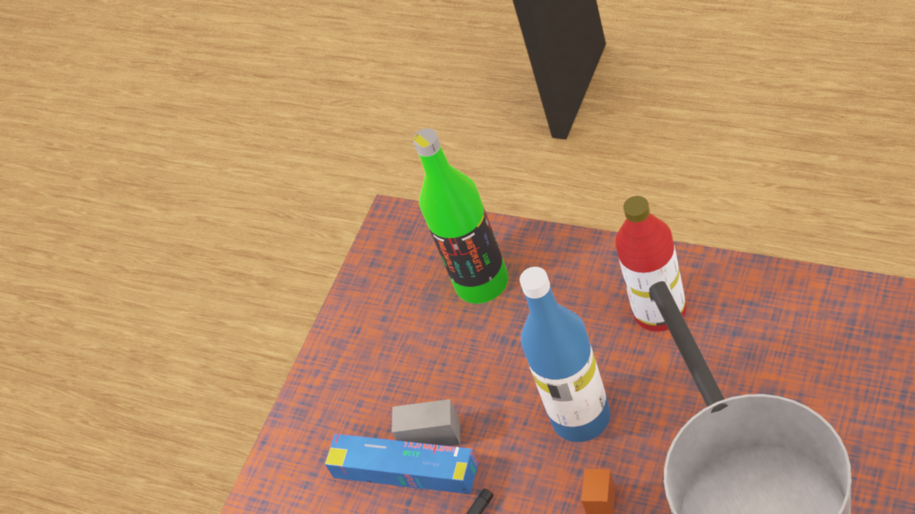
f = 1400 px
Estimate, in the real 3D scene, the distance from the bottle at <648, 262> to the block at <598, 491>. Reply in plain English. The distance from the bottle at <648, 262> to the block at <598, 491> is 28 cm.
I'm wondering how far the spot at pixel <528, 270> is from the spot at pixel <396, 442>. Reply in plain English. Going straight from the spot at pixel <396, 442> to the spot at pixel <528, 270> covers 35 cm.
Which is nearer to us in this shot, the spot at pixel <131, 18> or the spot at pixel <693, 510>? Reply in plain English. Between the spot at pixel <131, 18> and the spot at pixel <693, 510>, the one closer to the camera is the spot at pixel <693, 510>.
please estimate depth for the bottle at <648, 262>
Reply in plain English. The bottle at <648, 262> lies at roughly 168 cm from the camera.
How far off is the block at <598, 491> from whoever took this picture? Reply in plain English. The distance from the camera to the block at <598, 491> is 164 cm.
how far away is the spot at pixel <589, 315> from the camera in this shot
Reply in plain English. The spot at pixel <589, 315> has a depth from the camera of 184 cm.
